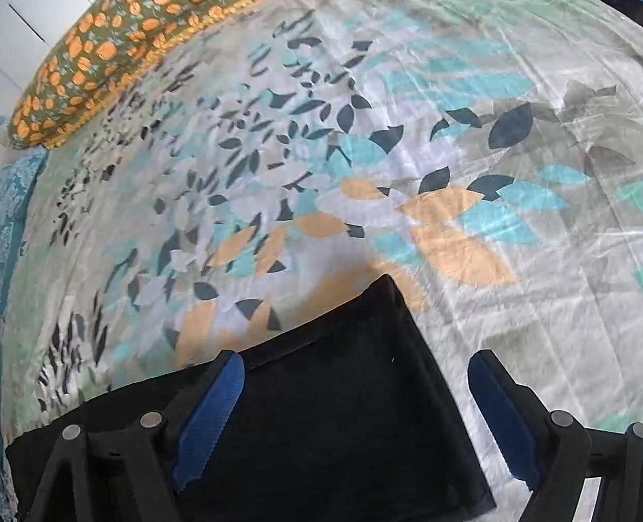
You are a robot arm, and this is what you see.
1. So how far away from us is pixel <296, 179> in this picture?
(A) 31.8 cm
(B) 14.7 cm
(C) 21.6 cm
(D) 10.0 cm
(C)
2. Distance, pixel <326, 324> to pixel <296, 179>?
(A) 10.5 cm
(B) 21.9 cm
(C) 94.9 cm
(D) 45.6 cm
(A)
3. From where this photo was taken, how far away is pixel <418, 446>?
(A) 30.7 cm
(B) 12.7 cm
(C) 19.7 cm
(B)
4. Tell me whether pixel <326, 324> is closer to the camera than pixel <223, 35>.
(A) Yes
(B) No
(A)
5. Need depth of pixel <296, 423> from the camera.
(A) 25.7 cm
(B) 9.4 cm
(C) 15.5 cm
(D) 42.5 cm
(C)
6. What's the depth to pixel <531, 428>?
(A) 12.3 cm
(B) 5.8 cm
(B)
